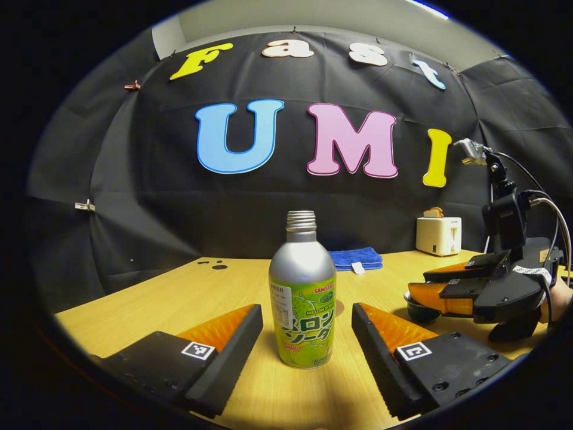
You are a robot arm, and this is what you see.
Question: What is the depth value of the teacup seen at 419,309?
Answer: 7.6in.

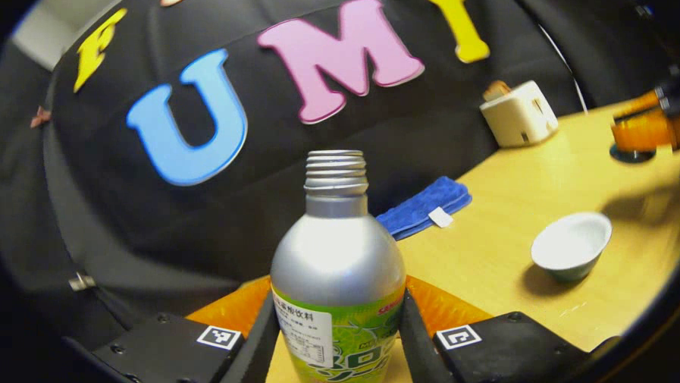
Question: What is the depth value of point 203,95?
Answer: 18.4in.

